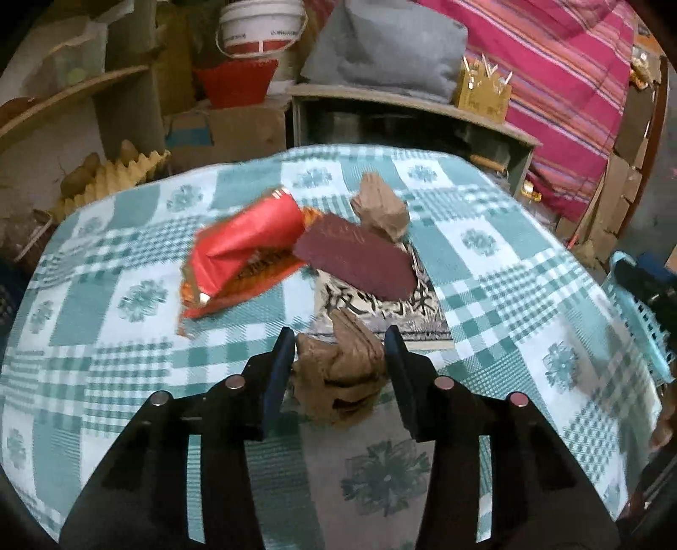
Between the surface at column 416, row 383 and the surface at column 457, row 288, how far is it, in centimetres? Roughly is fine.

~14 centimetres.

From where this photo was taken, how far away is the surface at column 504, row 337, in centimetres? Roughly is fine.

~16 centimetres.

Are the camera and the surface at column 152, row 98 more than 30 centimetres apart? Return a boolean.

True

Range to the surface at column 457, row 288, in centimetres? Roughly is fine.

~20 centimetres.

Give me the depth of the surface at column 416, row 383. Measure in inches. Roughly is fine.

~3 inches.

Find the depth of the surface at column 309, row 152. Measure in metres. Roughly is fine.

~0.32 metres.

